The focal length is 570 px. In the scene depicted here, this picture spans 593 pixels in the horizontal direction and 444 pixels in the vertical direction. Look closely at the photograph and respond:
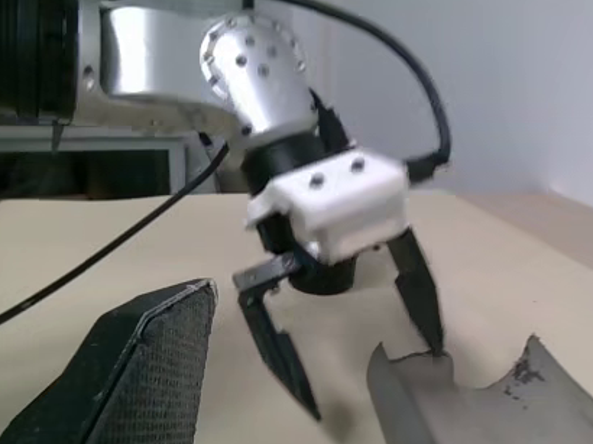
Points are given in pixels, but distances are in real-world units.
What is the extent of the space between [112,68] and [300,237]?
12.1 centimetres

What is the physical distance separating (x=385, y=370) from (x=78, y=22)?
0.232m

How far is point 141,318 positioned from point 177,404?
1.4 cm

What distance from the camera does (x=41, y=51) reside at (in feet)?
0.885

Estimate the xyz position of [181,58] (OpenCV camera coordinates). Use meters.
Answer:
(-0.056, -0.080, 0.293)

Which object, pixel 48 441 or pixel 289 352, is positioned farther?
pixel 289 352

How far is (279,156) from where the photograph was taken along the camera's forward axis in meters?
0.299

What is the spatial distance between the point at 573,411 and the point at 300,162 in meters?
0.205

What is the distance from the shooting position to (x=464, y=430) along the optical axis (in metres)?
0.308

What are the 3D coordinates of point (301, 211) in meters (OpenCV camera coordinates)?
(0.002, -0.004, 0.243)

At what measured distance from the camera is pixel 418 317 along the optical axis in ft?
1.030

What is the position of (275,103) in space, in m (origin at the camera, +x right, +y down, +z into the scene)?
(-0.010, -0.060, 0.299)

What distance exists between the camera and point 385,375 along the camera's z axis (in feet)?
1.036

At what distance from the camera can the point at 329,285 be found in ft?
1.556

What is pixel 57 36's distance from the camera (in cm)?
27.3

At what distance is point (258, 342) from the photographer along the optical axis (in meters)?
0.294

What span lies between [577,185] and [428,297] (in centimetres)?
62.9

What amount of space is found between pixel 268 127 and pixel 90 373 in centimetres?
23.8

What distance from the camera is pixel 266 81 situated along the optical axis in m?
0.301
